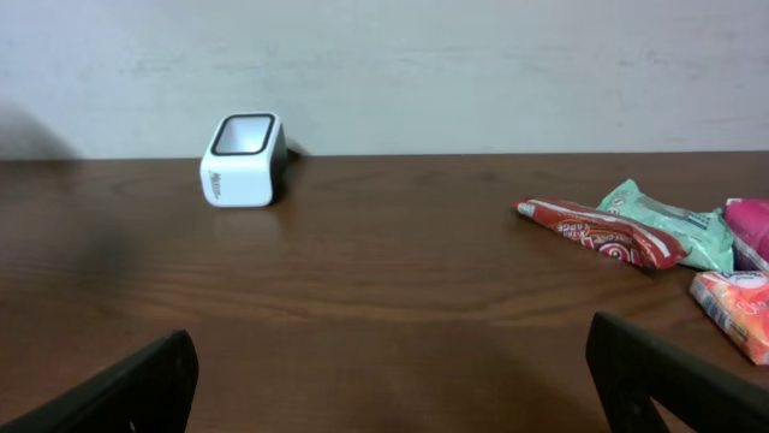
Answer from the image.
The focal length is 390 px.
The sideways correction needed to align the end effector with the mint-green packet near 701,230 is 28.6 centimeters right.
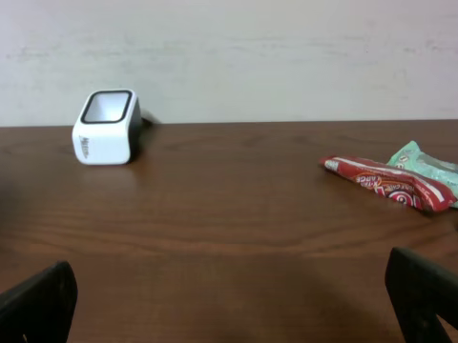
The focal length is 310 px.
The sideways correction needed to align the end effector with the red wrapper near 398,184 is 21.0 centimeters right.
